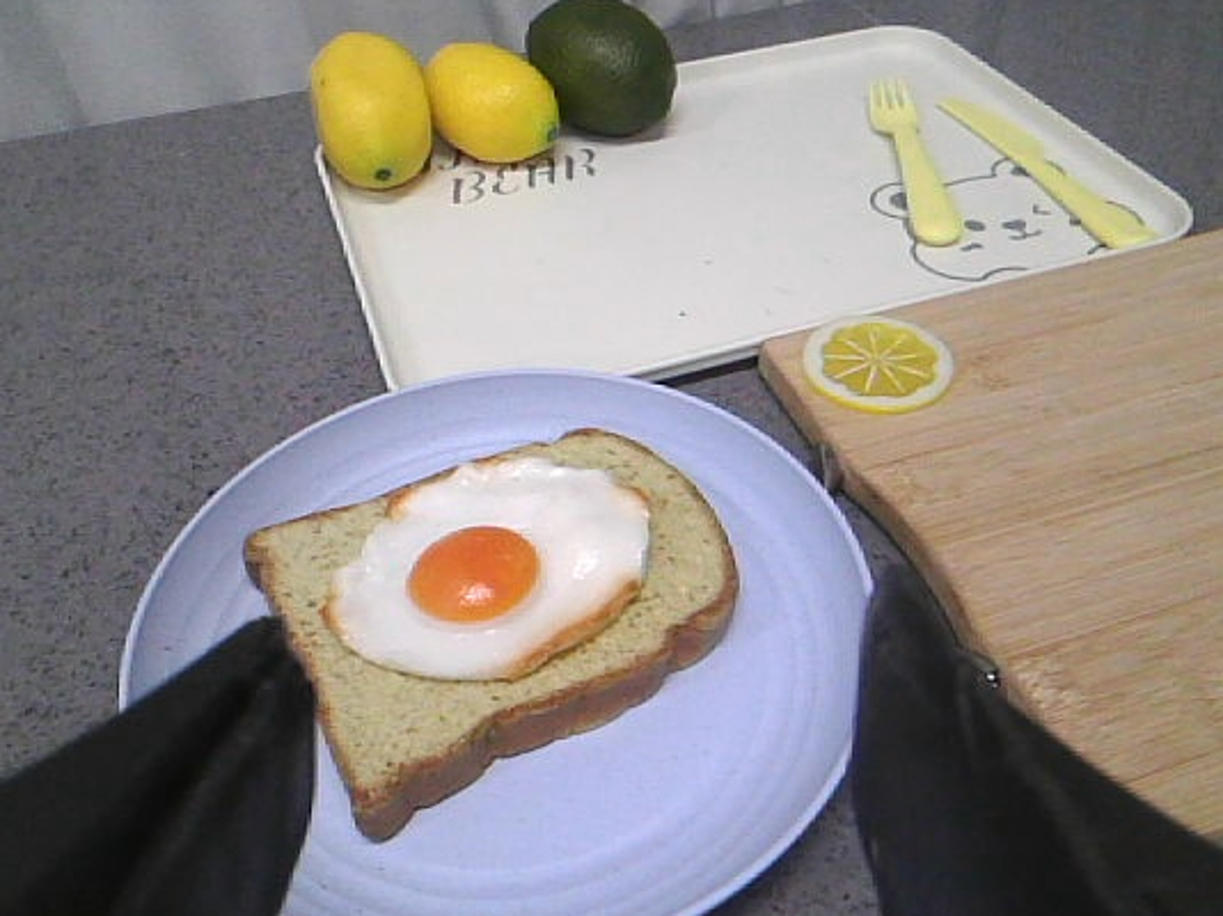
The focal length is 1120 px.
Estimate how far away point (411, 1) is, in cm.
68.1
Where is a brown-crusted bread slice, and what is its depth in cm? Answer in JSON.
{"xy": [408, 736], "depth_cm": 31.6}
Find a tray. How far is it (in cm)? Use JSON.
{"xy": [646, 255], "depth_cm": 53.4}
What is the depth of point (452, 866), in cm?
30.9
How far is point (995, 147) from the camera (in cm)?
59.4
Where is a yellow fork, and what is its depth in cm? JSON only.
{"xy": [892, 111], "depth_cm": 61.8}
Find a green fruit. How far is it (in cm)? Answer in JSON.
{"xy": [608, 60], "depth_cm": 58.2}
